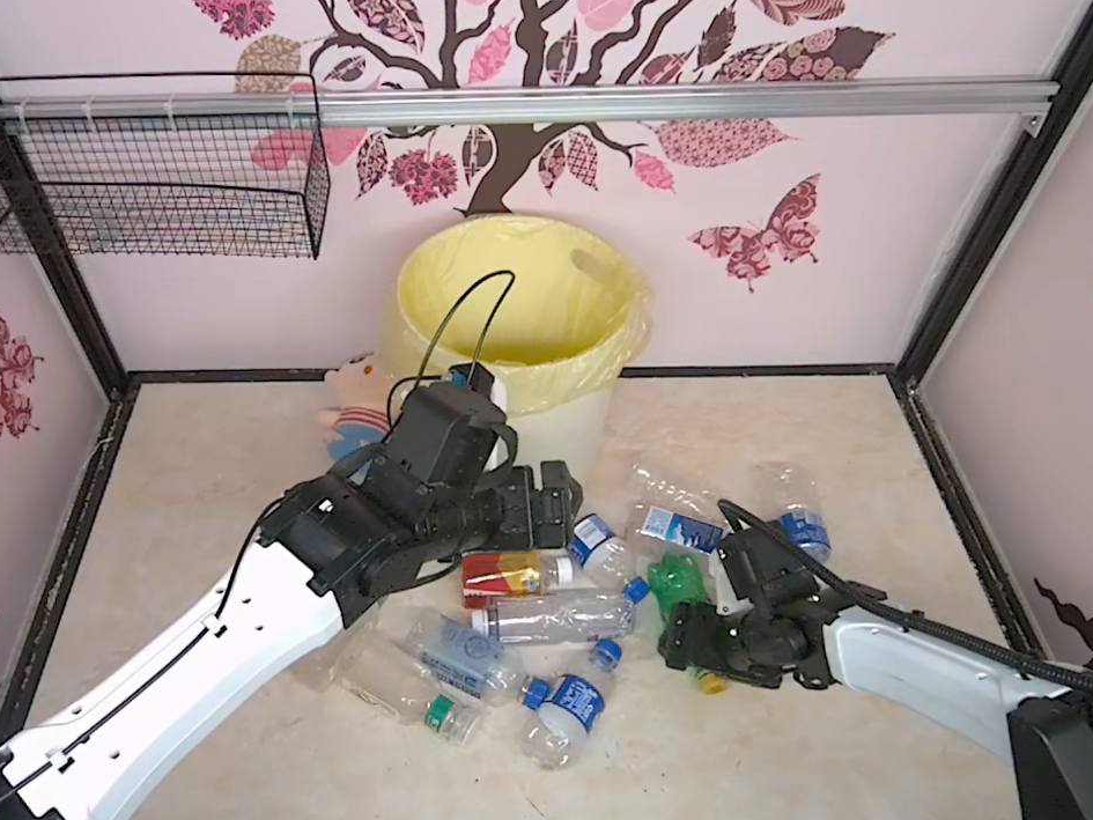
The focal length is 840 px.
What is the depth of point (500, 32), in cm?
90.7
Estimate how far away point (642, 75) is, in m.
0.949
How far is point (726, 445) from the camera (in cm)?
116.4
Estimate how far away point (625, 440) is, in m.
1.163
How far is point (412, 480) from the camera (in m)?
0.535
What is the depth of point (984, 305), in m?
1.131
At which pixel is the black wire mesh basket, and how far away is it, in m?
(209, 174), 1.234 m
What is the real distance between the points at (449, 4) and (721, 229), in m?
0.466
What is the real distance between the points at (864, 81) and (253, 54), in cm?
68.2
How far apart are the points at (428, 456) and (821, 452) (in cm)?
80.9
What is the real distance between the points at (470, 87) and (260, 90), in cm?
23.6
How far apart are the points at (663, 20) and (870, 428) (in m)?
0.623
